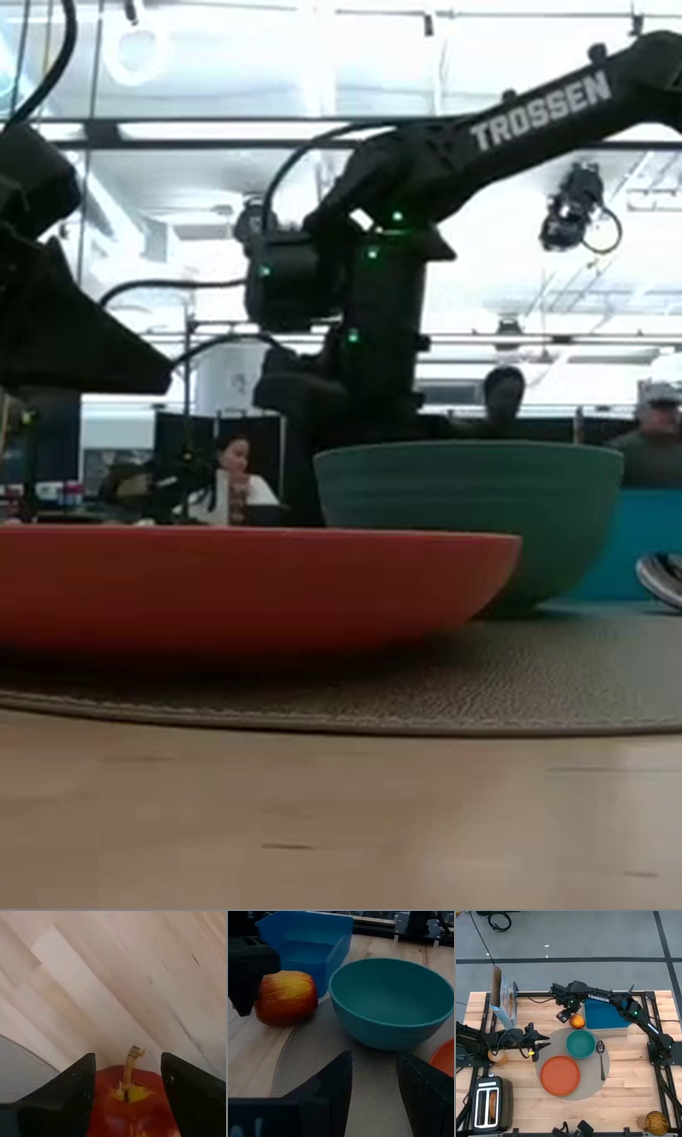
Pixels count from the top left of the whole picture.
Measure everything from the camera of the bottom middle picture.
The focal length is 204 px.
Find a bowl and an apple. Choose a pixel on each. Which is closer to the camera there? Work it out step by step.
Bowl: pixel (392, 1002), depth ~ 30.4 cm
Apple: pixel (285, 996), depth ~ 24.4 cm
Depths: 24.4 < 30.4
Closer to the camera: apple
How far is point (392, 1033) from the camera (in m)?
0.20
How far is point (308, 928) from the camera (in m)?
0.51
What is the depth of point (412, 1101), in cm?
8.4
